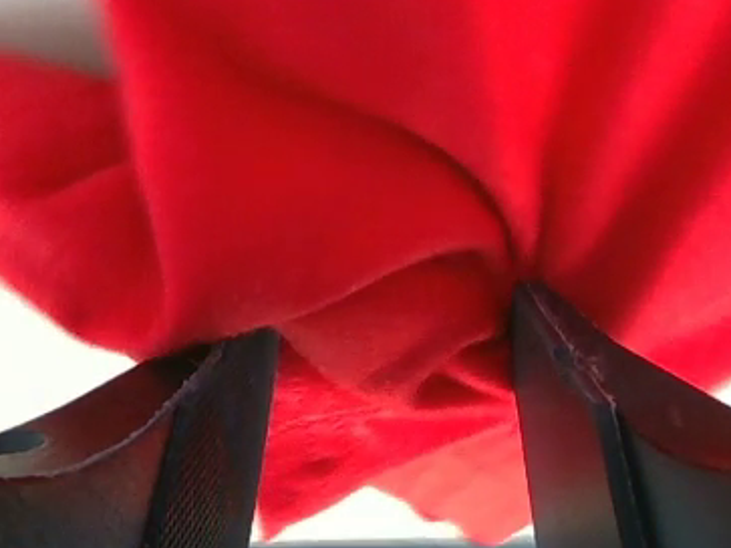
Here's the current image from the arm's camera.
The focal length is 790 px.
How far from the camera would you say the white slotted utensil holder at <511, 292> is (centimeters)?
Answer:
No white slotted utensil holder in this image.
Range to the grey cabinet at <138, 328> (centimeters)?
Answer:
No grey cabinet visible.
How far away does the red t-shirt at <576, 15> sit from the point where this was shot (centimeters)?
Answer:
11.2 centimeters.
In this picture, how far from the camera is pixel <635, 313> (centimeters)?
Answer:
14.4 centimeters.
I'd like to know the distance between pixel <444, 418> and pixel <252, 170>. Report lengths in centimeters.
Answer:
7.1 centimeters.
